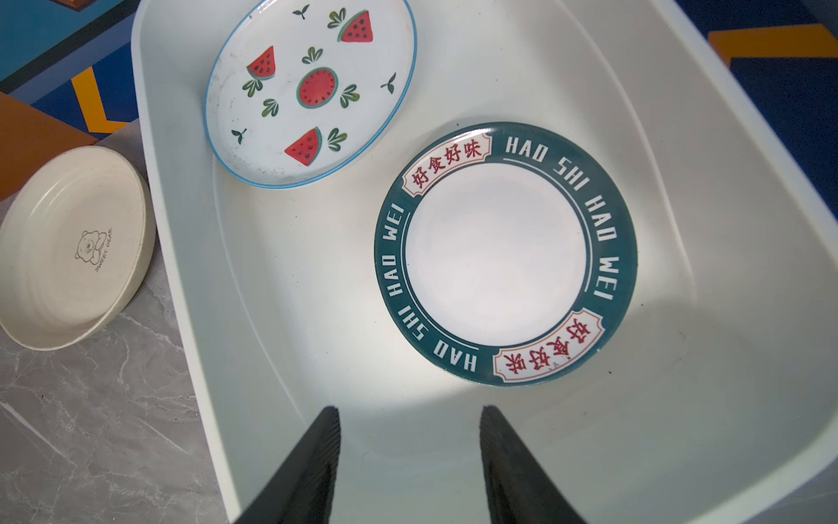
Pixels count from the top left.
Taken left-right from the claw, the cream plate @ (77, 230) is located 371 mm left.
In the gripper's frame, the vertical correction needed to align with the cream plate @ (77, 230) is 40 mm down.
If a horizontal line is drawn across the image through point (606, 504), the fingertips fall above it.
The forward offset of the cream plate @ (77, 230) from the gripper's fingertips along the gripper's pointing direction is 249 mm.
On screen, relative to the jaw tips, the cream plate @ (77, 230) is higher.
